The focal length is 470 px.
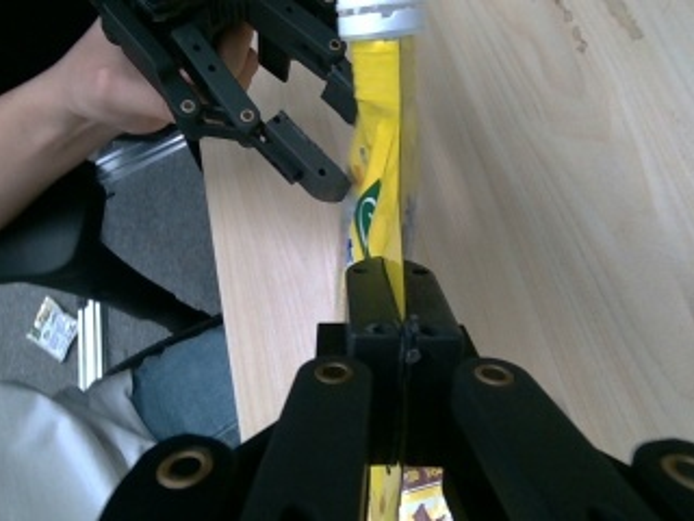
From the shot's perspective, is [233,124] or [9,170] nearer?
[233,124]

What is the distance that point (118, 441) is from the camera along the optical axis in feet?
1.26

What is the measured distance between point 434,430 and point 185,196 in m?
1.26

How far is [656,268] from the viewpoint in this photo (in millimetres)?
228

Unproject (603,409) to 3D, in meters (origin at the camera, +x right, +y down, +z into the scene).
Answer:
(0.120, 0.070, 0.222)

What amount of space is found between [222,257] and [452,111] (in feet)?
0.59

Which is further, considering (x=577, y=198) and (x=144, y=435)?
(x=144, y=435)

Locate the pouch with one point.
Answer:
[382, 120]

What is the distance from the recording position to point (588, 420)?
22.3 centimetres

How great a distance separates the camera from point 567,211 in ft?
0.82

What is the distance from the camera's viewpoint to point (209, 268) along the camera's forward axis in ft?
3.78

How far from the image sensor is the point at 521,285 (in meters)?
0.25

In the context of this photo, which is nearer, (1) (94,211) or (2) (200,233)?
(1) (94,211)

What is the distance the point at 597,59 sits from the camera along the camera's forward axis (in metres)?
0.26

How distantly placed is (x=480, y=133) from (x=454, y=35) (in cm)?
7.4

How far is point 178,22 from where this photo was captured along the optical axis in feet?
0.63

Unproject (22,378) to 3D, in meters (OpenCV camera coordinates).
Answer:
(-0.929, 0.339, 1.324)
